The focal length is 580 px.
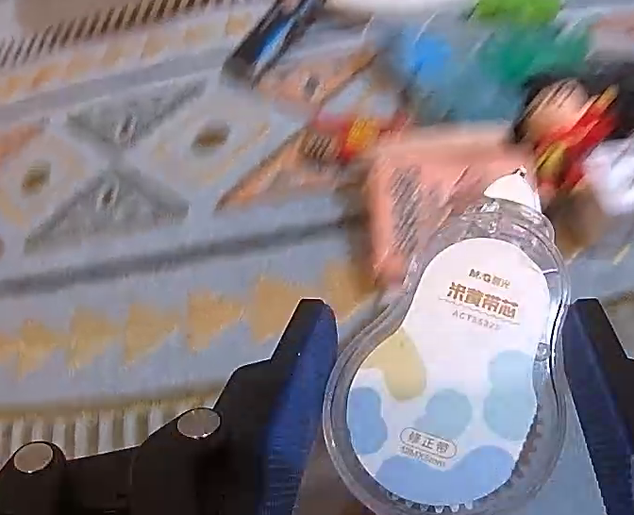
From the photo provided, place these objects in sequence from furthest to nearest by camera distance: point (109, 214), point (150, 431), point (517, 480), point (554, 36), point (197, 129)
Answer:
1. point (197, 129)
2. point (109, 214)
3. point (554, 36)
4. point (150, 431)
5. point (517, 480)

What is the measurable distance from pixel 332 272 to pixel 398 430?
0.11 m

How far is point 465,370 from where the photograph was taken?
0.369 ft

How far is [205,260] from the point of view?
230 mm

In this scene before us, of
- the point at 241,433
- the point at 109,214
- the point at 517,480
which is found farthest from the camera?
the point at 109,214

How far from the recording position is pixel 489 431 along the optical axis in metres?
0.11

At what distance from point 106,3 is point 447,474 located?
0.38m

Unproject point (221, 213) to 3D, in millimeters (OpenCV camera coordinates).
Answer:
(-41, -17, 242)

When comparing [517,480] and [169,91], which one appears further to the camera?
[169,91]

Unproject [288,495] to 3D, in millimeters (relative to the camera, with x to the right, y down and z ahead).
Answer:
(-6, 38, 87)

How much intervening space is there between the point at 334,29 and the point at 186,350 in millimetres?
193

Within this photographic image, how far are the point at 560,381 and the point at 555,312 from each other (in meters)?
0.01

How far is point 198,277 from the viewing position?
0.23 metres

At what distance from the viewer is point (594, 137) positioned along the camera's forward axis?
7.43 inches

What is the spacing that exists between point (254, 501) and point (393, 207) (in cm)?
13.7

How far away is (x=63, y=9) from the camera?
0.38 m

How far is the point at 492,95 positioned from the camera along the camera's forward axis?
0.22 metres

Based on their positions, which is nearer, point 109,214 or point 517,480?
point 517,480

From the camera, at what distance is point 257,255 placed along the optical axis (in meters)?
0.23

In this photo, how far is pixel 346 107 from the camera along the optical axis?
265 mm

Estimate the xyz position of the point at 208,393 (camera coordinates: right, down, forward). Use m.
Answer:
(-0.039, 0.048, 0.198)

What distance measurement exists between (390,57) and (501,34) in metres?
0.05

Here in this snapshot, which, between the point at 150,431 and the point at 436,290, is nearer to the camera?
the point at 436,290
